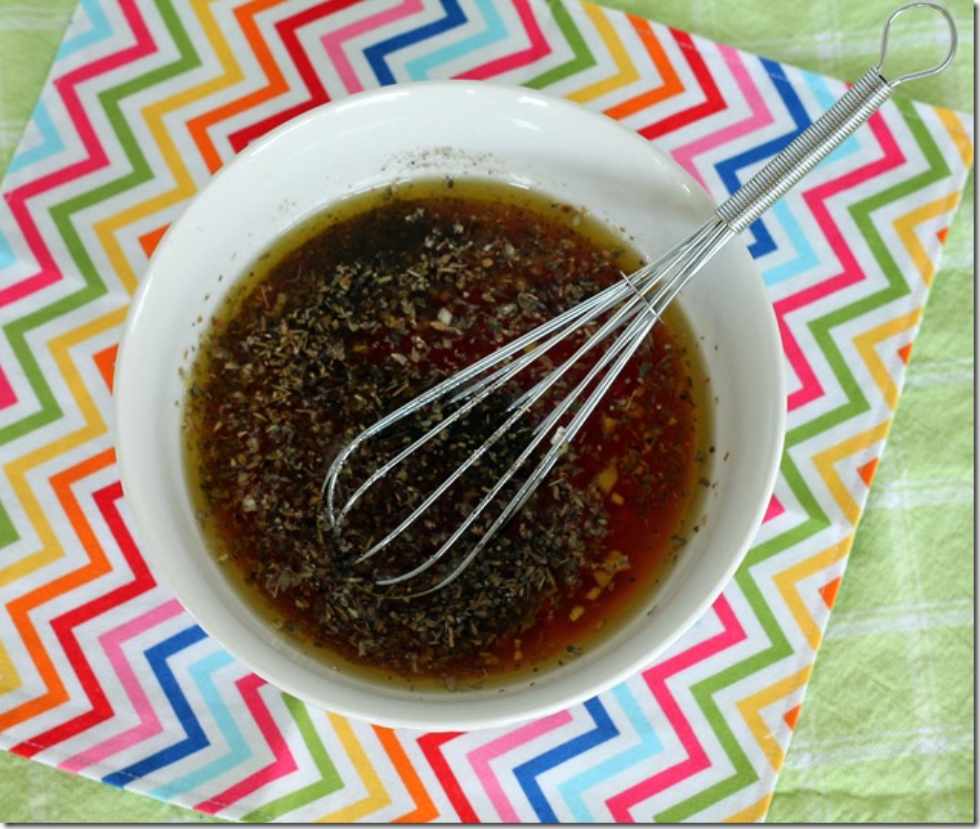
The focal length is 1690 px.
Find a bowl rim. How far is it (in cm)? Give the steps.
Position in the image: (142, 505)
Edges: (367, 91), (437, 726)
Apparent size = √((437 - 367)² + (726 - 91)²) = 639 px
True size ≈ 15.0 cm
Distance = focal length · true size / apparent size = 1690 · 15.0 / 639 = 39.7 cm
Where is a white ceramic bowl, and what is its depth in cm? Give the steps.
Position in the image: (438, 151)
Edges: (120, 363), (779, 353)
Apparent size = √((779 - 120)² + (363 - 353)²) = 659 px
True size ≈ 16.1 cm
Distance = focal length · true size / apparent size = 1690 · 16.1 / 659 = 41.3 cm
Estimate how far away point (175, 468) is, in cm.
42.4
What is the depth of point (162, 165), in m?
0.47
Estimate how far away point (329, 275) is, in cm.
43.8
